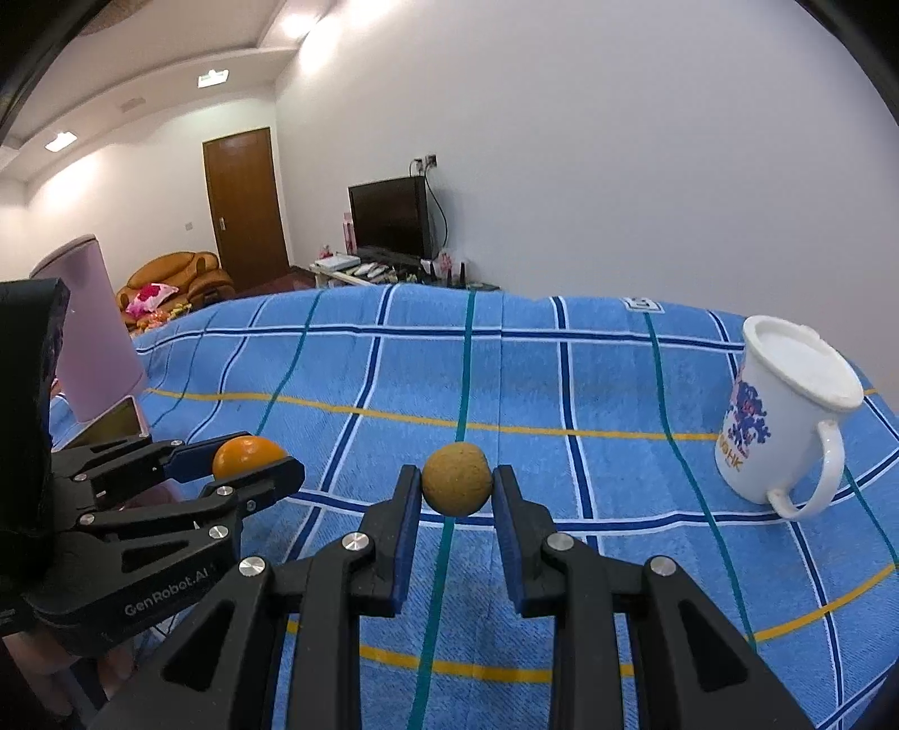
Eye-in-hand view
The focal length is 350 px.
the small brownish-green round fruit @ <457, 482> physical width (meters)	0.024
